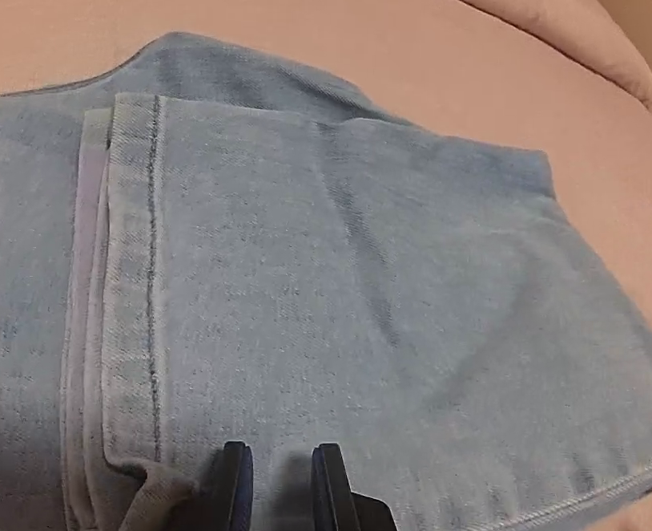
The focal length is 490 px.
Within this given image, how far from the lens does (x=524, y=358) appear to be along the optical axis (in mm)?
164

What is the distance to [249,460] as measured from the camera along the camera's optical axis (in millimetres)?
99

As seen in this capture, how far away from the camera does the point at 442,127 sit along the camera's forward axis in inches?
10.66

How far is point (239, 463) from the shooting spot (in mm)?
95

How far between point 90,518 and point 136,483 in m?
0.014

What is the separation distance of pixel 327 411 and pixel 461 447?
0.042m

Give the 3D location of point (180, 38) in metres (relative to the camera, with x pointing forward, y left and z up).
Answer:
(0.205, 0.064, 0.106)

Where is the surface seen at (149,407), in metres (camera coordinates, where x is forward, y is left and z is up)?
(0.106, 0.041, -0.032)

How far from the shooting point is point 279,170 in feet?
0.567

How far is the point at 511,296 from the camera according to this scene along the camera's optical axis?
0.599ft

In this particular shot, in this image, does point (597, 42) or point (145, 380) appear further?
point (597, 42)

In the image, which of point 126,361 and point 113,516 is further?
point 126,361

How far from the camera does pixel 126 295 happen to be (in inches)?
4.76

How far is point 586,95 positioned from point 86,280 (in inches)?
22.49

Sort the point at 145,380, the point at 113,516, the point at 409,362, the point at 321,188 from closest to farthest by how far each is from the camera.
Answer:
the point at 113,516 < the point at 145,380 < the point at 409,362 < the point at 321,188

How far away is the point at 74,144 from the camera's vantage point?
15.1 cm

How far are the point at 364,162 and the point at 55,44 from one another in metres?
0.150

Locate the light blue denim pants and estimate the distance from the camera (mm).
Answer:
[207, 264], 137 mm
